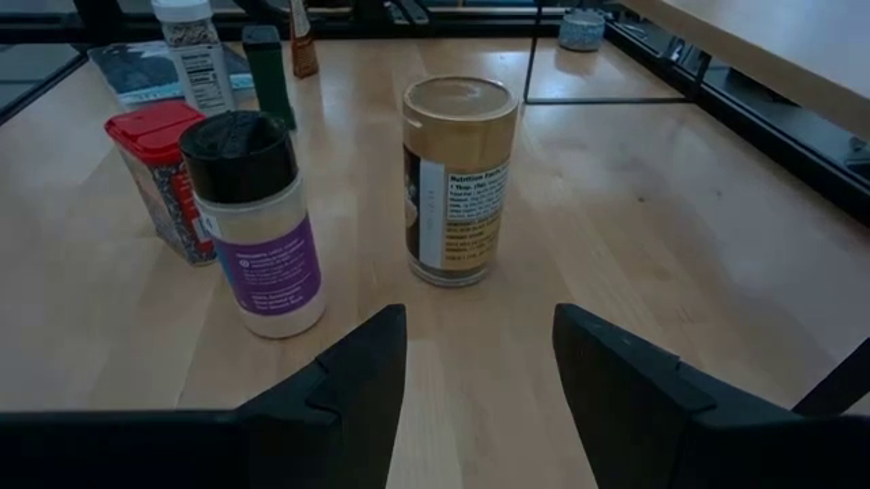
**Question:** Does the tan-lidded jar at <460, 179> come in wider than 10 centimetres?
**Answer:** nope

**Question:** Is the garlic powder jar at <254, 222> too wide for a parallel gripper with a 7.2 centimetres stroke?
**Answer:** nope

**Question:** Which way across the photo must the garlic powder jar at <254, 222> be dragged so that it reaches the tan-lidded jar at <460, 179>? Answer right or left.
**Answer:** right

